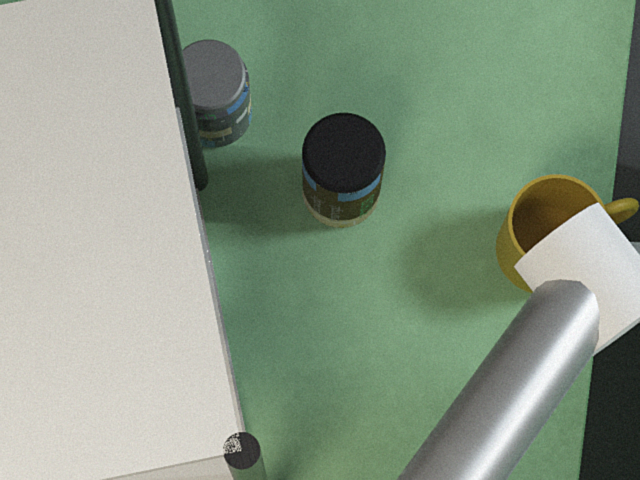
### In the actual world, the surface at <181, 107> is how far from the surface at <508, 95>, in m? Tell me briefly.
Straight-line distance, the surface at <181, 107> to the surface at <508, 95>: 0.4m.

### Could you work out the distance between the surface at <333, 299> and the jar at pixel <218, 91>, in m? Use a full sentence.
In the real scene, the surface at <333, 299> and the jar at pixel <218, 91> are separated by 0.2m, point to point.

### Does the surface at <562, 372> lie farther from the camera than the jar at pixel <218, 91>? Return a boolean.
False

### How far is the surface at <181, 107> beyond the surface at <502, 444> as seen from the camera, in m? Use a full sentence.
The difference in camera distance, the surface at <181, 107> minus the surface at <502, 444>, is 0.3m.

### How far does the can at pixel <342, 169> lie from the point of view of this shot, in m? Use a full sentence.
The distance from the camera to the can at pixel <342, 169> is 1.4m.

